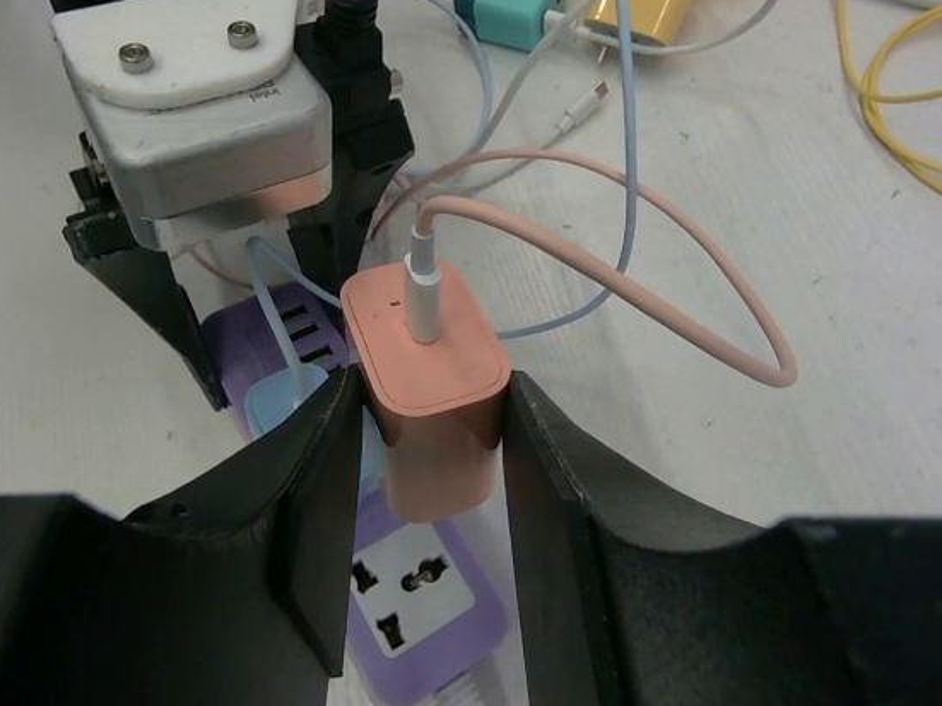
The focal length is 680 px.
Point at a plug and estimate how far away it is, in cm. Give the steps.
Location: (435, 363)
Edges: (371, 399), (509, 366)
Size in the image = √((509 − 371)² + (399 − 366)²) = 142 px
Real size ≈ 2.8 cm
Depth = focal length × real size / size in the image = 680 × 2.8 / 142 = 13.4 cm
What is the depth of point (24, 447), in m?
0.303
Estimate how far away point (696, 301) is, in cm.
27.8
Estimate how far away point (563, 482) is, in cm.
8.5
